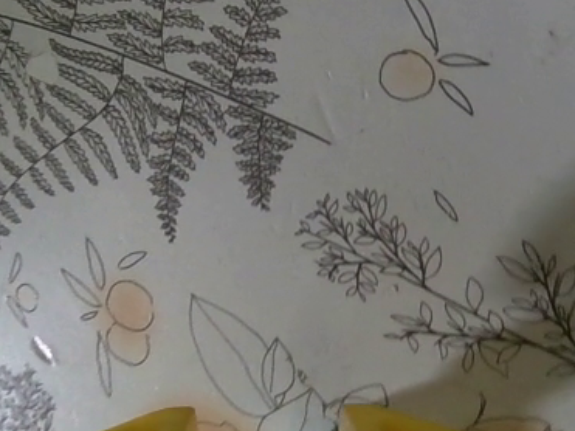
<question>In this picture, how far from the camera is the spot at pixel [535, 127]?
1. 92 millimetres
2. 189 millimetres</question>
<answer>1. 92 millimetres</answer>
<question>In this picture, how far from the camera is the spot at pixel [413, 65]?
1. 95 millimetres
2. 51 millimetres</question>
<answer>1. 95 millimetres</answer>
<question>In this picture, how far from the camera is the spot at pixel [324, 286]?
1. 151 millimetres
2. 106 millimetres
3. 74 millimetres</question>
<answer>2. 106 millimetres</answer>
<question>In this picture, how far from the camera is the spot at pixel [368, 262]?
1. 47 millimetres
2. 103 millimetres
3. 222 millimetres</question>
<answer>2. 103 millimetres</answer>
<question>In this picture, how far from the camera is the spot at pixel [45, 224]?
1. 120 millimetres
2. 235 millimetres
3. 31 millimetres
4. 61 millimetres</question>
<answer>1. 120 millimetres</answer>
<question>In this picture, how far from the camera is the spot at pixel [22, 231]?
1. 591 millimetres
2. 349 millimetres
3. 206 millimetres
4. 121 millimetres</question>
<answer>4. 121 millimetres</answer>
<question>Guess how far the spot at pixel [413, 194] is from the lens.
1. 99 millimetres
2. 45 millimetres
3. 214 millimetres</question>
<answer>1. 99 millimetres</answer>
